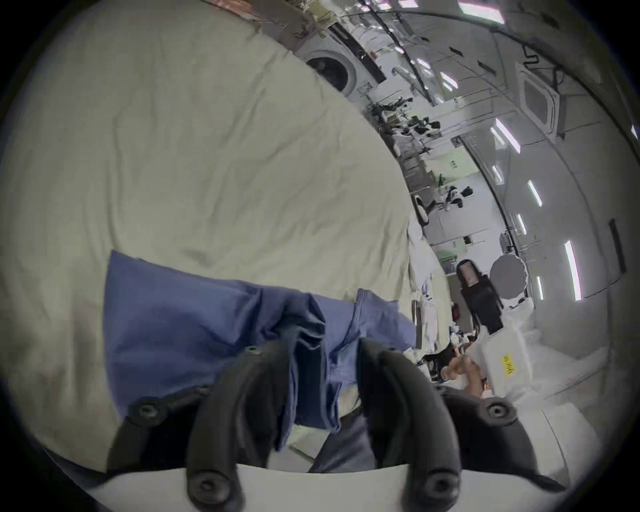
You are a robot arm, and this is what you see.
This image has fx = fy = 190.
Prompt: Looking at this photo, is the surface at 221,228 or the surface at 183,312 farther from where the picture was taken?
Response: the surface at 221,228

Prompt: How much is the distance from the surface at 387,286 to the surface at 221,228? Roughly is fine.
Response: 0.39 metres

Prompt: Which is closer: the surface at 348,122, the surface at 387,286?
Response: the surface at 387,286

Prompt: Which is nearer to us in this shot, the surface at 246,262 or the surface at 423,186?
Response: the surface at 246,262

